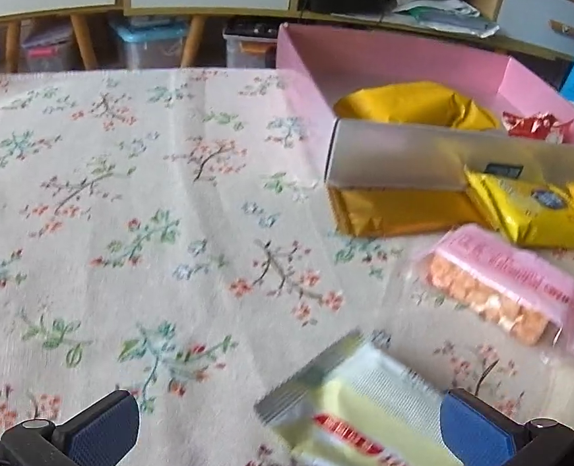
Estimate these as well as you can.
Figure out whether pixel (x=235, y=50) or pixel (x=26, y=215) is nearer the camera.
pixel (x=26, y=215)
depth of pixel (x=94, y=436)
[centimeters] Number only.
10.2
Pixel (x=33, y=391) from pixel (x=94, y=436), distance in centimeters? Number only.
9.6
Camera-to-pixel (x=194, y=46) range in centimeters? Number only.
111.5
Is pixel (x=33, y=391) farther from the camera than pixel (x=55, y=171), or is it the other way around?
pixel (x=55, y=171)
Please determine how far apart pixel (x=235, y=50) and pixel (x=194, y=46) are. [centimeters] Number only.
9.7
So how far away from us is pixel (x=508, y=435) in this picture in centimeters? Number only.
9.3
